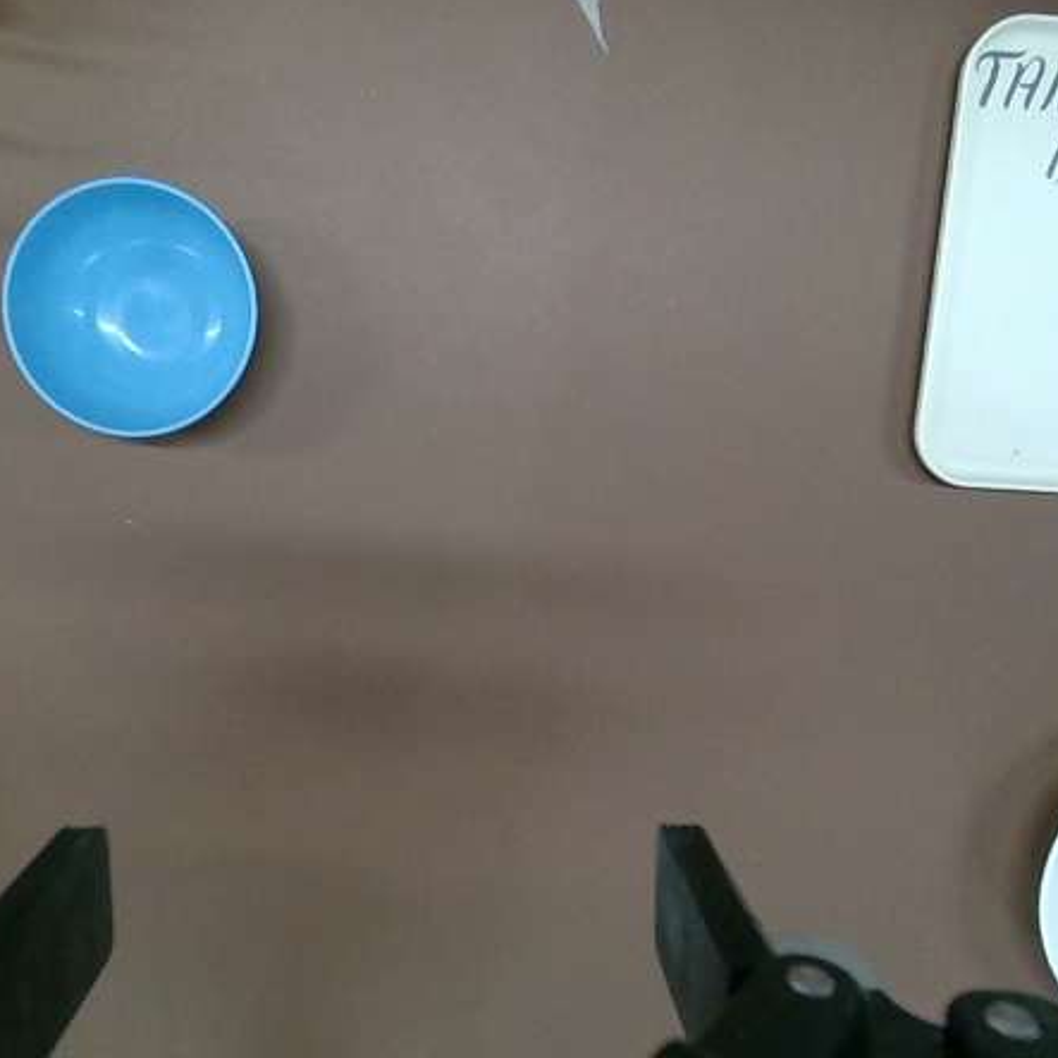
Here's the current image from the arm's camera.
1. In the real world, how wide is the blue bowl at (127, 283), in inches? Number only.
5.2
